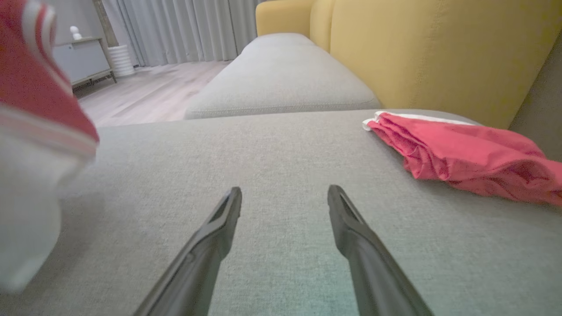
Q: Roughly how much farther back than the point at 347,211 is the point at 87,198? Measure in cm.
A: Approximately 13.1 cm.
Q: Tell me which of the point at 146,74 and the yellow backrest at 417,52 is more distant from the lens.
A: That's the point at 146,74.
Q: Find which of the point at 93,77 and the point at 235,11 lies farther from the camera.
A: My answer is the point at 235,11.
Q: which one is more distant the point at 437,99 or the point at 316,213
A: The point at 437,99 is farther.
